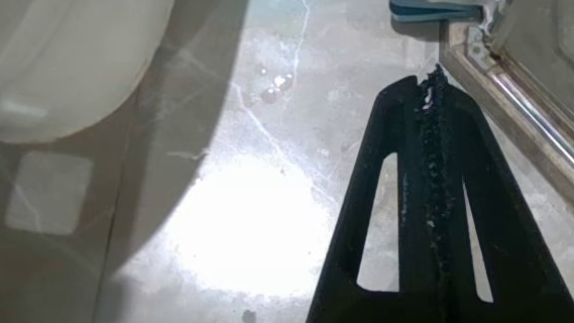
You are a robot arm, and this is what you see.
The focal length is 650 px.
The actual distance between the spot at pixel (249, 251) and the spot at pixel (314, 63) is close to 220mm.
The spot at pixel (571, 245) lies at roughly 647mm from the camera.
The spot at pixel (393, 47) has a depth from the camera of 732mm.
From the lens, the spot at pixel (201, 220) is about 691mm away.
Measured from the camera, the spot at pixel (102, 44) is 664mm away.
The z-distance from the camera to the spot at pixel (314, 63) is 733mm.
